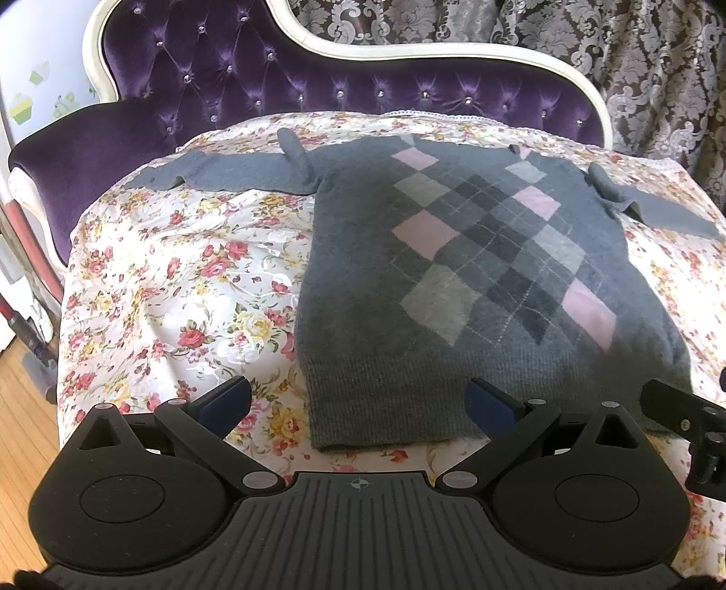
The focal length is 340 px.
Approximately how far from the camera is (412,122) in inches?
22.28

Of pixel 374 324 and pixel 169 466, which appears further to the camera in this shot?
pixel 374 324

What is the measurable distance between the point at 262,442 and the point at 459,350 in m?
0.133

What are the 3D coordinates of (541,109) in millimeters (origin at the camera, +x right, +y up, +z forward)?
(410, 434, 587)

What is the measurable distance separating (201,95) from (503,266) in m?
0.722

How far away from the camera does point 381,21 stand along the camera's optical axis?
0.584 m

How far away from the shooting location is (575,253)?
285mm

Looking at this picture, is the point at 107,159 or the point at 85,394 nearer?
the point at 85,394

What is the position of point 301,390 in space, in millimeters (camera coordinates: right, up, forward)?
(-36, -55, 205)

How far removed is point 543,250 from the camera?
28.5cm

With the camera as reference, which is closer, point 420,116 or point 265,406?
point 265,406

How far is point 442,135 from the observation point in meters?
0.537

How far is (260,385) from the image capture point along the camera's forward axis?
8.13 inches

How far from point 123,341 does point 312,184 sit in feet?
0.872

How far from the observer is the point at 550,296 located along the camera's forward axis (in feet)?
0.776

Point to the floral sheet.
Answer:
[150, 291]

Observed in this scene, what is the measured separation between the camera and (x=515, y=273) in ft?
0.849

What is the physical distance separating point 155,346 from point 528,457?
0.749 feet
